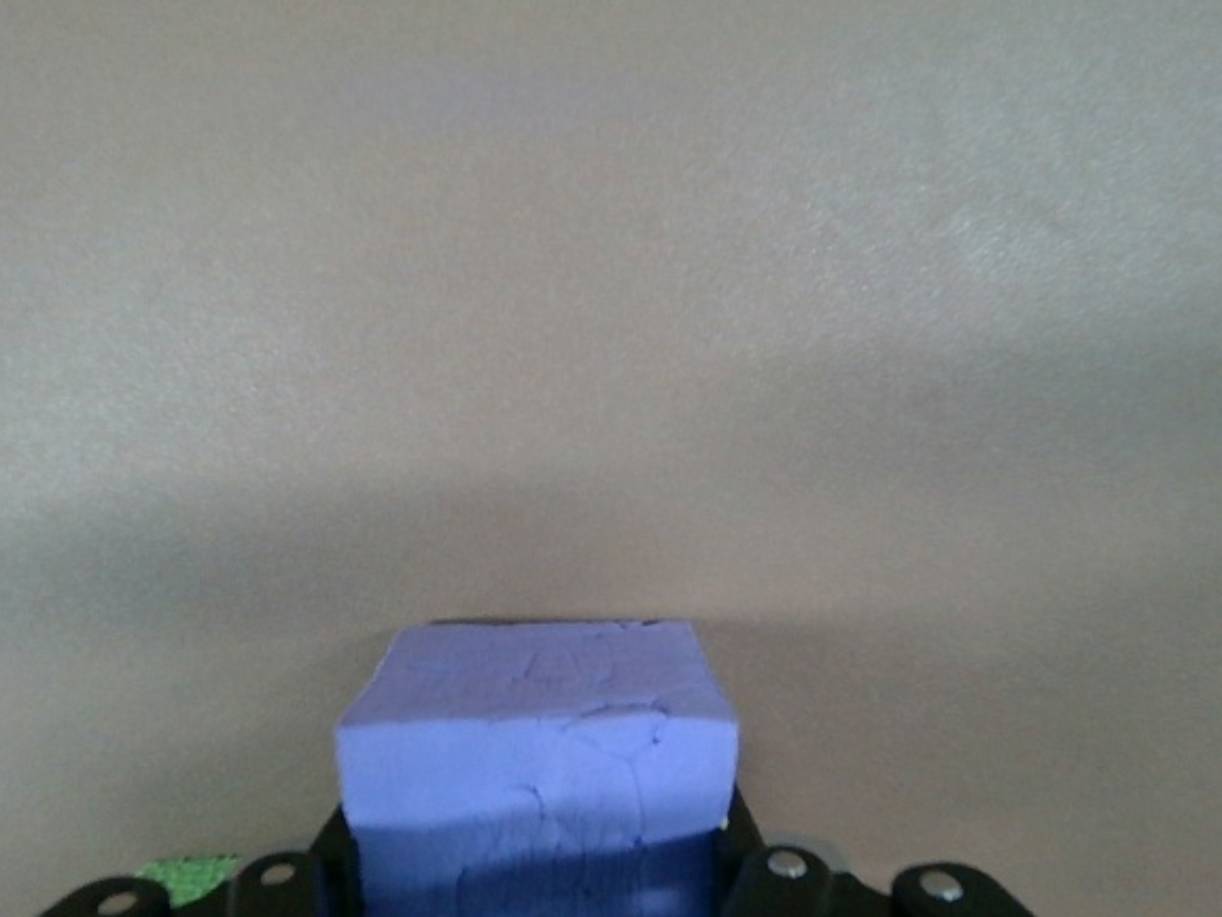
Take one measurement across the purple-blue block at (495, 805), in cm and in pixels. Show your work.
Real size ~ 5.8 cm
Edge pixels: (344, 805), (728, 805)
Size in the image = 728 - 344 = 384 px
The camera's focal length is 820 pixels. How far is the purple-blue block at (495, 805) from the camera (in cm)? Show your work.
Distance from the camera = focal length * real size / size in the image = 820 * 5.8 / 384 = 12.4 cm
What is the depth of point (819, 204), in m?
0.173
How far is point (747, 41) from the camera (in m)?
0.170
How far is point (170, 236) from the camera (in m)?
0.177
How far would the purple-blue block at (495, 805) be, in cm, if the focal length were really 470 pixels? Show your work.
Distance from the camera = focal length * real size / size in the image = 470 * 5.8 / 384 = 7.1 cm
